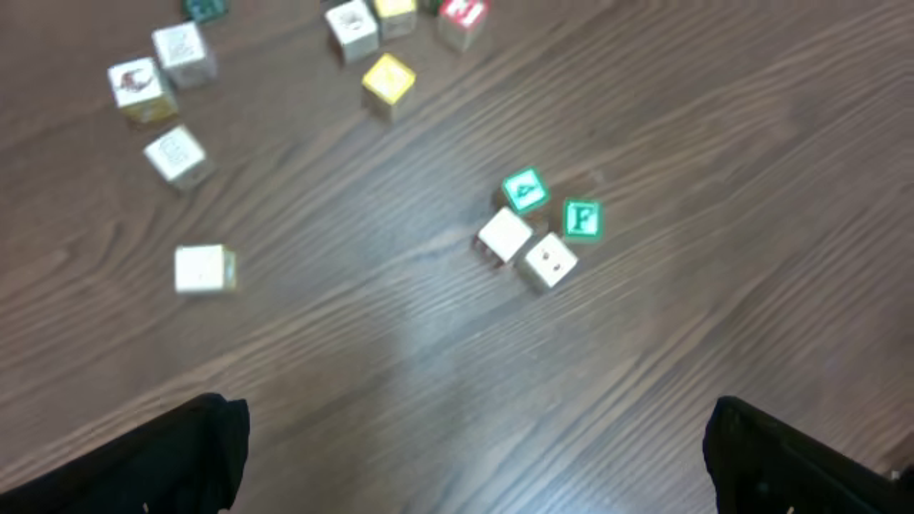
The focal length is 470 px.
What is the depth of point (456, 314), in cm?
36.3
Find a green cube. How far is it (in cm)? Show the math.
Pixel: (524, 187)
Edges: (507, 200), (543, 182)
Apparent size = √((543 − 507)² + (200 − 182)²) = 40 px
True size ≈ 3.2 cm
Depth = focal length × true size ÷ apparent size = 470 × 3.2 ÷ 40 = 37.6 cm
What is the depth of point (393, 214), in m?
0.37
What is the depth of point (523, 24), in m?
0.41
